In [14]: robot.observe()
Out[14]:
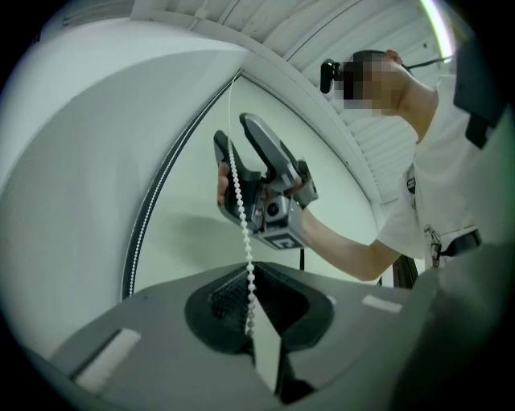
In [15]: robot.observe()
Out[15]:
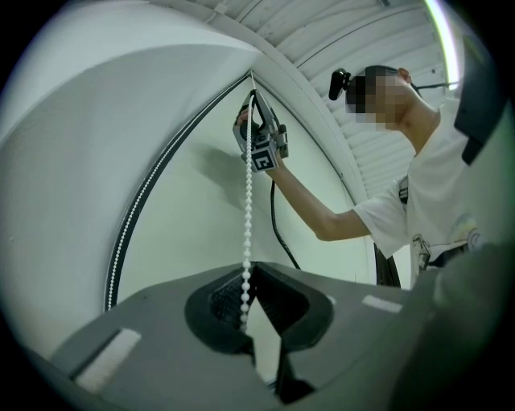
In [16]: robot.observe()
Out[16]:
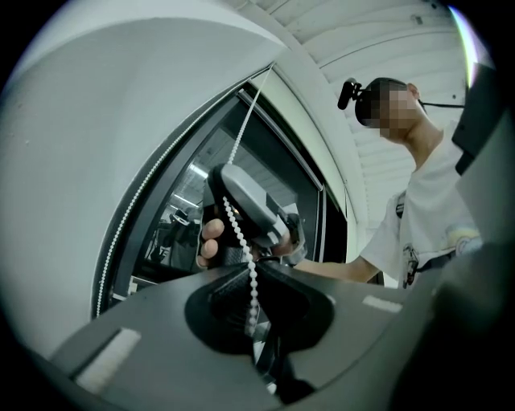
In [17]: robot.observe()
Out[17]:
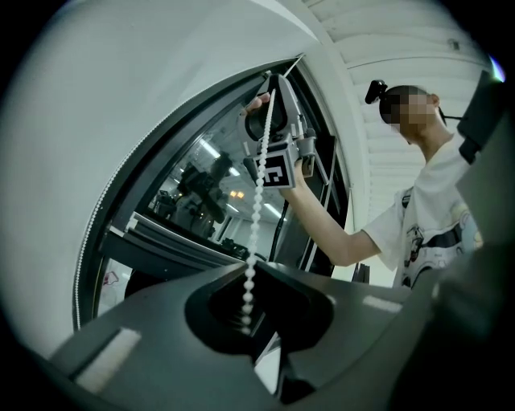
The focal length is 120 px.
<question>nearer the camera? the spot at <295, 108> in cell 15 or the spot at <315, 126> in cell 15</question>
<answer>the spot at <295, 108> in cell 15</answer>
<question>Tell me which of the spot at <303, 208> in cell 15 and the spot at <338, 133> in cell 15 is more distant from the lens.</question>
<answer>the spot at <338, 133> in cell 15</answer>
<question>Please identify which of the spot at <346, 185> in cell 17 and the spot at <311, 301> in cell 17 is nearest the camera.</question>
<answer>the spot at <311, 301> in cell 17</answer>
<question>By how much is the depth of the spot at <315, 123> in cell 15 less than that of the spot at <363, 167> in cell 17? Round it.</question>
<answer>0.26 m</answer>
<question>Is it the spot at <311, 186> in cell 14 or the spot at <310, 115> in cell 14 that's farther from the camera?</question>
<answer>the spot at <310, 115> in cell 14</answer>
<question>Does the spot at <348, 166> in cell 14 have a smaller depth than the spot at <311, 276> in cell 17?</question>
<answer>no</answer>
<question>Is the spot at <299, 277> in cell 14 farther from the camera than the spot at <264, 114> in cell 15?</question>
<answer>no</answer>
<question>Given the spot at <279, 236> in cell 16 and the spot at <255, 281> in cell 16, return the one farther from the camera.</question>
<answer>the spot at <279, 236> in cell 16</answer>
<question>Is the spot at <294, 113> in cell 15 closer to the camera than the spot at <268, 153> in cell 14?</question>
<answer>no</answer>
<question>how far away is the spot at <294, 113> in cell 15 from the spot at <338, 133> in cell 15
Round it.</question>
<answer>0.64 m</answer>
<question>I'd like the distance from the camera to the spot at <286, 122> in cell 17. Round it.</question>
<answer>0.17 m</answer>
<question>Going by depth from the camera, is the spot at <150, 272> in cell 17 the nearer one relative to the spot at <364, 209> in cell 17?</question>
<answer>yes</answer>
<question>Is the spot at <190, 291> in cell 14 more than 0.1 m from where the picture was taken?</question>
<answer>no</answer>
